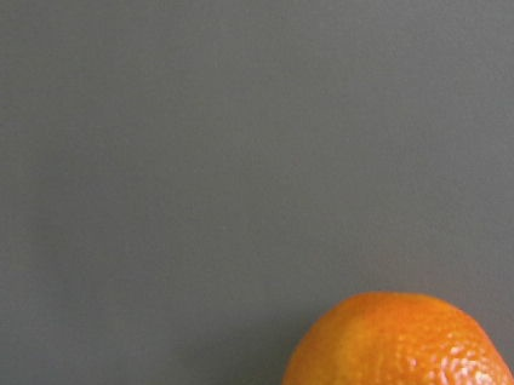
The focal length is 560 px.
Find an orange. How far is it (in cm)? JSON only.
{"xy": [394, 363], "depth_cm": 14.6}
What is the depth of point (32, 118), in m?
0.211
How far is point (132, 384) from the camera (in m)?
0.198
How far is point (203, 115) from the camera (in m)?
0.210
